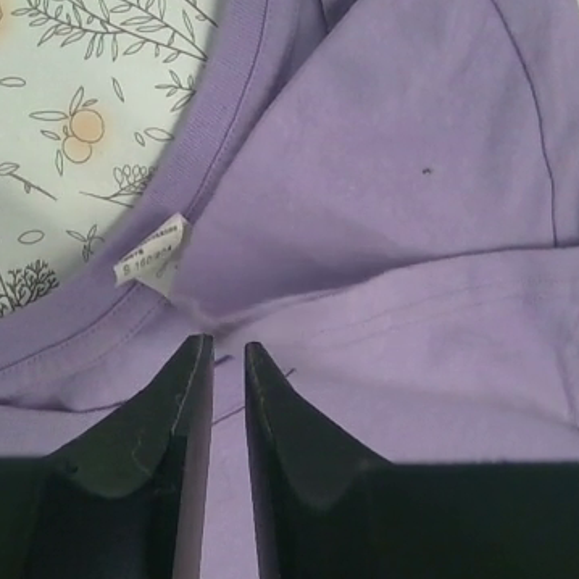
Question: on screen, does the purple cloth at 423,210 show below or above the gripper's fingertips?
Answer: above

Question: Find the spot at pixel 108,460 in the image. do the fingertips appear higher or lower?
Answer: higher

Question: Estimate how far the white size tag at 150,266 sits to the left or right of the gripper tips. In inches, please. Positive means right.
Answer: -0.9

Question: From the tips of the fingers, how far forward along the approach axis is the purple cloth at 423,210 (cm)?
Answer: 7.9

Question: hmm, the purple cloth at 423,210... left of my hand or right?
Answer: right

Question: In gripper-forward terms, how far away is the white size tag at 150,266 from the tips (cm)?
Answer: 4.4

